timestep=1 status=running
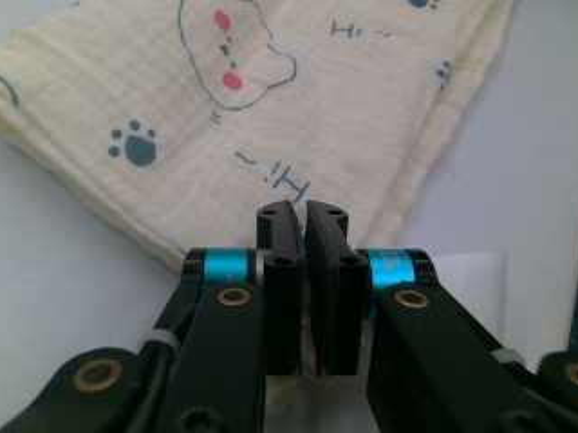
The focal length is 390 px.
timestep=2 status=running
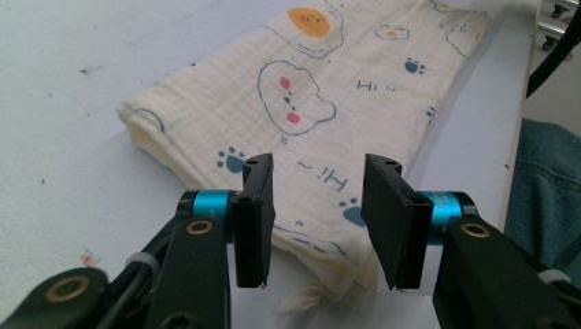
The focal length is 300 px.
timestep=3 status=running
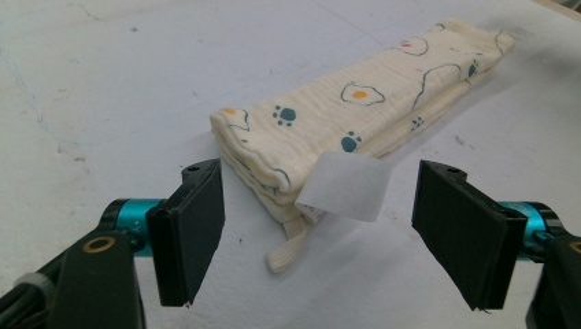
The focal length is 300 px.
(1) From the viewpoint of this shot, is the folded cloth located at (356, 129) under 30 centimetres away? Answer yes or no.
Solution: Yes
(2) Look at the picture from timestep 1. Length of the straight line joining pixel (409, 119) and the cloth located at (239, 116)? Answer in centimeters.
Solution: Around 6.5 centimetres
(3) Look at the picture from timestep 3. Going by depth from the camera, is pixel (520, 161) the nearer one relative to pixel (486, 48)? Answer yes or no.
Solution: Yes
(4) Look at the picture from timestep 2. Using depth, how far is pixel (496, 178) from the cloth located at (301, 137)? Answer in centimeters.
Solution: Around 11.7 centimetres
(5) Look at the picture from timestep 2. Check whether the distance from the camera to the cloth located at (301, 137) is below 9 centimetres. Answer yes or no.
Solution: No
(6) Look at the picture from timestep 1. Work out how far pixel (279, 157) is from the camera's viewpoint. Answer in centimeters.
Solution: Around 12.5 centimetres
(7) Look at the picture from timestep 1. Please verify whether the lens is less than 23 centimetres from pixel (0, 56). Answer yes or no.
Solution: Yes
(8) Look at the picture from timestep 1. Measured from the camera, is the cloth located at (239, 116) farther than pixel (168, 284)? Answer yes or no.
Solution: Yes
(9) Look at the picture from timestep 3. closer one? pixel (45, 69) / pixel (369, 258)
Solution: Pixel (369, 258)
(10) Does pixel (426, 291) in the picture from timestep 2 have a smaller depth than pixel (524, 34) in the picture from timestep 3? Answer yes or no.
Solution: Yes
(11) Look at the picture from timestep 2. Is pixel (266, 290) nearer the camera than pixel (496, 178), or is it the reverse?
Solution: Pixel (266, 290)
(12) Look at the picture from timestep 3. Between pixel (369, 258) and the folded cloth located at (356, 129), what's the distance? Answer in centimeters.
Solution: Around 7.5 centimetres
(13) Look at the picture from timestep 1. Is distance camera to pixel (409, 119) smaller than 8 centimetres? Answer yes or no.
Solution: No
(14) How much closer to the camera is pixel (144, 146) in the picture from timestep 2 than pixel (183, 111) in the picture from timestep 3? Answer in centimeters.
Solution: 5.1 centimetres
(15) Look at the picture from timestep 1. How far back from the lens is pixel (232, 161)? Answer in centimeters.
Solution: Around 12.0 centimetres
